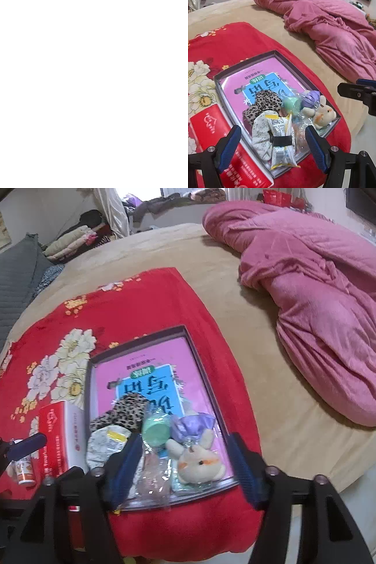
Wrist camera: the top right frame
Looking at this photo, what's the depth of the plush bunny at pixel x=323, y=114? 0.23m.
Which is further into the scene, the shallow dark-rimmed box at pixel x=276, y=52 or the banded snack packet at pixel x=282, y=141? The shallow dark-rimmed box.
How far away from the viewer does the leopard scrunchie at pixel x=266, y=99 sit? 0.25m.
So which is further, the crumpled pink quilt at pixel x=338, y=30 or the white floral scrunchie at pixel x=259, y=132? The crumpled pink quilt.
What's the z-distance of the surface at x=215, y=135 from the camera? 0.14m.
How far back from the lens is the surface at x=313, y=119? 0.23m.
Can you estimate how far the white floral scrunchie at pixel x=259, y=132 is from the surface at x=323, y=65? 0.36m.
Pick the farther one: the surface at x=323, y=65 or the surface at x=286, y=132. The surface at x=323, y=65.
